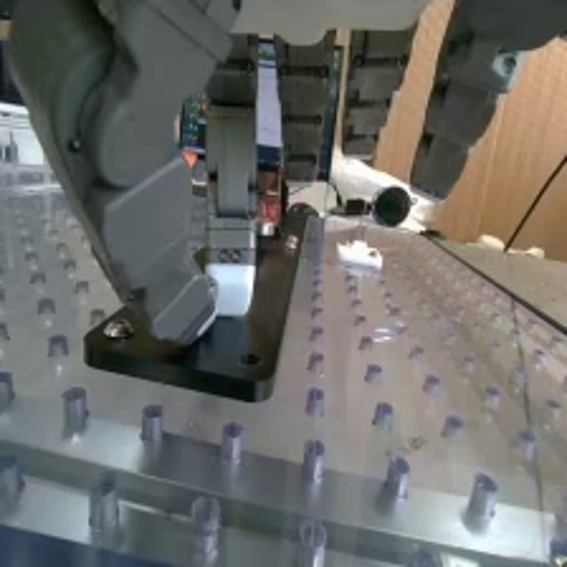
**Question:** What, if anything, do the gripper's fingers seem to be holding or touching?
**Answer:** The grey fingers seem to be touching a flat black plate with a small white piece on it.

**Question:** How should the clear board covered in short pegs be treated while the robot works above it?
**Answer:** Avoid knocking or bending its pegs.

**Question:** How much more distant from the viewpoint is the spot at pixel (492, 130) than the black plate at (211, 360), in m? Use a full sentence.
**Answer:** From the camera, the spot at pixel (492, 130) is more distant than the black plate at (211, 360) by 2.49 m.

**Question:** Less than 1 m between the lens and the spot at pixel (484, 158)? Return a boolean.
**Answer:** False

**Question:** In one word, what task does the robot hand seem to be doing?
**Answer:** Assembly

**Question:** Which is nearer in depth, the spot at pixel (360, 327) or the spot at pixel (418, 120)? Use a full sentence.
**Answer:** Between the spot at pixel (360, 327) and the spot at pixel (418, 120), the one that comes first in depth is the spot at pixel (360, 327).

